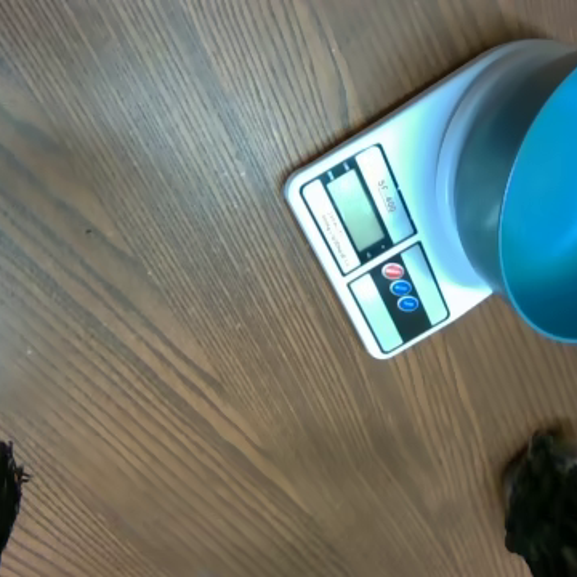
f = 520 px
the white scale at (x=369, y=194) lateral offset from the gripper axis (centimetres; use signs: + is right): 5.9
remaining stroke from the gripper tips to the white scale at (x=369, y=194) (centimetres): 23.9
